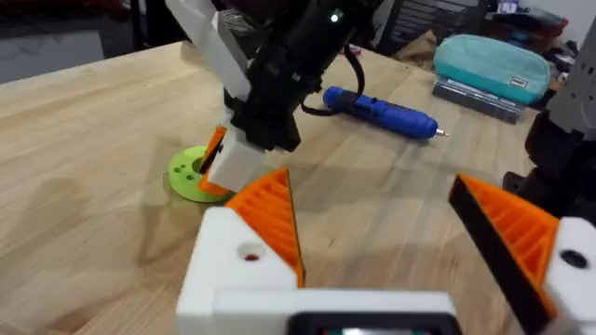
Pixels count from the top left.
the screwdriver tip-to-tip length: 20.9 cm
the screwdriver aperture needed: 4.4 cm
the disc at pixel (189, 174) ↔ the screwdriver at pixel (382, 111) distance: 35.2 cm
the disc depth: 38.6 cm
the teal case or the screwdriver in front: the screwdriver
